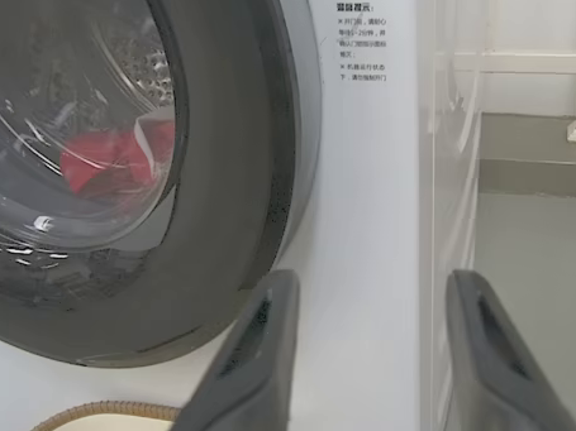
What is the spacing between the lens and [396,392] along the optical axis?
1.636 ft

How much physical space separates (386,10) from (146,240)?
25.4 centimetres

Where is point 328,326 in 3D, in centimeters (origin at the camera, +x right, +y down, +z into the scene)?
(3.1, 8.9, 49.0)

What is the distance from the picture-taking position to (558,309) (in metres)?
0.89

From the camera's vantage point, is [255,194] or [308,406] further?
[308,406]

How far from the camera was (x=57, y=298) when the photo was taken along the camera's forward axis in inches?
21.26

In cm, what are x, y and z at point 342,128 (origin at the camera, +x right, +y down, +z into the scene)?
(3.5, -5.7, 40.6)

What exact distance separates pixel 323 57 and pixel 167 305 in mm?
221

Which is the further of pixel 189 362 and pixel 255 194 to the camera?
pixel 189 362

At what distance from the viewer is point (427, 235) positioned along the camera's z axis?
0.44m

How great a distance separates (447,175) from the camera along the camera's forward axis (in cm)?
50.9

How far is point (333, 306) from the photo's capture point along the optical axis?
479 mm

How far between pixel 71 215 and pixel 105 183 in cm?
4.2

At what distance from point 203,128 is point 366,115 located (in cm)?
10.3

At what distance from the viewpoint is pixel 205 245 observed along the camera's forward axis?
0.44 m

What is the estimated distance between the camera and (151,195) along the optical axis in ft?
1.80

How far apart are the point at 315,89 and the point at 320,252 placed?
0.418 feet

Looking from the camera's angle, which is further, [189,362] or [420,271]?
[189,362]

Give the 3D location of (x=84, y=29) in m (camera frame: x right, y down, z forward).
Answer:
(-0.171, -0.156, 0.546)

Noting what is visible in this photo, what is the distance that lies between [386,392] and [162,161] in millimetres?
279

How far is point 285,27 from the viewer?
1.143 ft
